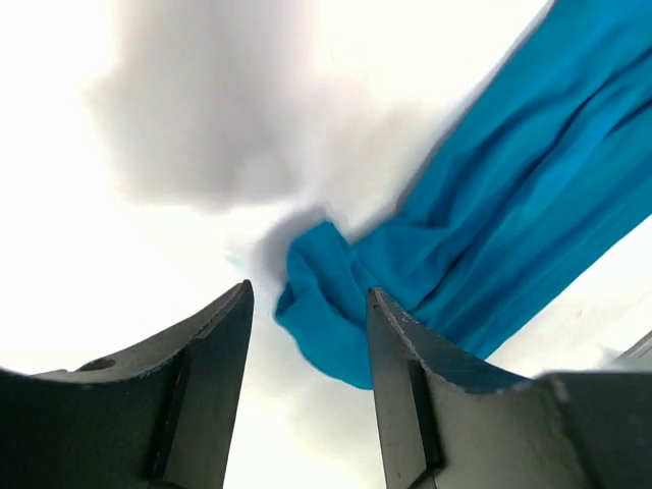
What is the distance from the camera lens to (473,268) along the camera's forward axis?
0.807 feet

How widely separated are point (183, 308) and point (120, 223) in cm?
5.4

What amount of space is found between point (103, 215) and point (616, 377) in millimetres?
184

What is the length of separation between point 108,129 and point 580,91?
237 mm

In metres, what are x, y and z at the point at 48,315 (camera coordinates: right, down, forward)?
(-0.126, 0.031, 0.181)

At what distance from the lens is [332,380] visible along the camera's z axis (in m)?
0.265

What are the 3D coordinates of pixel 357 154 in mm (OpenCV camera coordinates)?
(16, -46, 200)

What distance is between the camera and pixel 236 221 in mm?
193

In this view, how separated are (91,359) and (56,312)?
1.23 inches

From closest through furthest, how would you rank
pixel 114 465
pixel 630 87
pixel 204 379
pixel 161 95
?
pixel 114 465 < pixel 204 379 < pixel 161 95 < pixel 630 87

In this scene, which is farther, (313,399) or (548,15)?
(313,399)

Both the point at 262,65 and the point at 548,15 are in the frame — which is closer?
the point at 262,65

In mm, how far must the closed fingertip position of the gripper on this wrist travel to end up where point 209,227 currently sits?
69

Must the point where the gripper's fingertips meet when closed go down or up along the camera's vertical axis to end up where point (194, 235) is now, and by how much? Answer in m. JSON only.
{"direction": "up", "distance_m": 0.023}

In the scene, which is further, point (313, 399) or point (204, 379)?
point (313, 399)

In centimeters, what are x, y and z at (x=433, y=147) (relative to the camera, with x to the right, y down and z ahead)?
(5.9, -5.4, 21.4)

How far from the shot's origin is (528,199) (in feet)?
0.749

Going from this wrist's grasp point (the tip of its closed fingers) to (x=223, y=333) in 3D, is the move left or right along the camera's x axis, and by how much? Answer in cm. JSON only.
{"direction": "left", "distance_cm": 2.1}

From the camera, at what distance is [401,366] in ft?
0.274

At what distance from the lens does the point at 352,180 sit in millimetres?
206

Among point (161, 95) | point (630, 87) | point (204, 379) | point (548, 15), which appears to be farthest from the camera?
point (630, 87)

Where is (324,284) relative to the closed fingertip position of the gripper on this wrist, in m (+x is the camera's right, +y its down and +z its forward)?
(0.006, 0.003, 0.066)

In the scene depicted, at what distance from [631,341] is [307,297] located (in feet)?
1.207

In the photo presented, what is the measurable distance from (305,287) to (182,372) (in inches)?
5.18

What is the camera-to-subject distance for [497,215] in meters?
0.235

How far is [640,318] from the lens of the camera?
376 millimetres

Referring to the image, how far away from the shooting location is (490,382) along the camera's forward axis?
0.066 m
